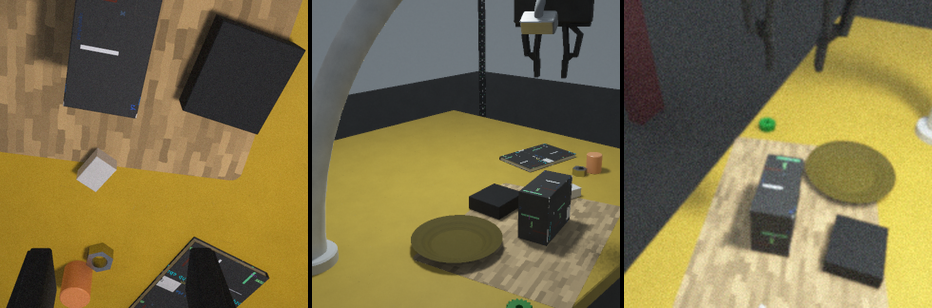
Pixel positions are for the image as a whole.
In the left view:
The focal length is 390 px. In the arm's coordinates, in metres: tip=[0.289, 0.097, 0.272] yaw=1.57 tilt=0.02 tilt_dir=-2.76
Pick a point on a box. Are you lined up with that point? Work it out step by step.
Box: pixel (110, 54)
Where the gripper would land: (122, 73)
Gap right in the image: about -0.010 m
Gap up in the image: about 0.014 m
Image right, in the arm's axes = (cos(yaw), sin(yaw)) = (cos(1.57), sin(1.57)) = (0.001, 1.000)
Image up, in the arm's axes = (-sin(yaw), cos(yaw)) = (-1.000, 0.001)
Move = gap right * image right + gap up * image up = -0.010 * (0.001, 1.000) + 0.014 * (-1.000, 0.001) = (-0.014, -0.010) m
Target = tip + move = (0.289, 0.097) + (-0.014, -0.010) = (0.275, 0.087) m
Distance to move = sqrt((-0.014)^2 + (-0.010)^2) = 0.017 m
Lined up (within 0.02 m)? 0.017 < 0.02, so yes
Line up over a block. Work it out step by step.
Block: pixel (96, 170)
Where the gripper would land: (122, 73)
Gap right in the image: about -0.029 m
Gap up in the image: about -0.134 m
Image right, in the arm's axes = (cos(yaw), sin(yaw)) = (cos(1.57), sin(1.57)) = (0.001, 1.000)
Image up, in the arm's axes = (-sin(yaw), cos(yaw)) = (-1.000, 0.001)
Move = gap right * image right + gap up * image up = -0.029 * (0.001, 1.000) + (-0.134) * (-1.000, 0.001) = (0.134, -0.029) m
Target = tip + move = (0.289, 0.097) + (0.134, -0.029) = (0.423, 0.068) m
Distance to move = sqrt(0.134^2 + (-0.029)^2) = 0.137 m
Lined up already (within 0.02 m)? 0.137 >= 0.02, so no
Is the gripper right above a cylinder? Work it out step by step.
Cylinder: pixel (76, 285)
Where the gripper would land: (122, 73)
Gap right in the image: about -0.058 m
Gap up in the image: about -0.288 m
Image right, in the arm's axes = (cos(yaw), sin(yaw)) = (cos(1.57), sin(1.57)) = (0.001, 1.000)
Image up, in the arm's axes = (-sin(yaw), cos(yaw)) = (-1.000, 0.001)
Move = gap right * image right + gap up * image up = -0.058 * (0.001, 1.000) + (-0.288) * (-1.000, 0.001) = (0.288, -0.058) m
Target = tip + move = (0.289, 0.097) + (0.288, -0.058) = (0.577, 0.039) m
Distance to move = sqrt(0.288^2 + (-0.058)^2) = 0.294 m
Lined up (within 0.02 m)? 0.294 >= 0.02, so no
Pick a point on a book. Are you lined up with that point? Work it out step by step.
Book: pixel (175, 278)
Where the gripper would land: (122, 73)
Gap right in the image: about 0.070 m
Gap up in the image: about -0.311 m
Image right, in the arm's axes = (cos(yaw), sin(yaw)) = (cos(1.57), sin(1.57)) = (0.001, 1.000)
Image up, in the arm's axes = (-sin(yaw), cos(yaw)) = (-1.000, 0.001)
Move = gap right * image right + gap up * image up = 0.070 * (0.001, 1.000) + (-0.311) * (-1.000, 0.001) = (0.311, 0.070) m
Target = tip + move = (0.289, 0.097) + (0.311, 0.070) = (0.600, 0.167) m
Distance to move = sqrt(0.311^2 + 0.070^2) = 0.319 m
Lined up (within 0.02 m)? 0.319 >= 0.02, so no
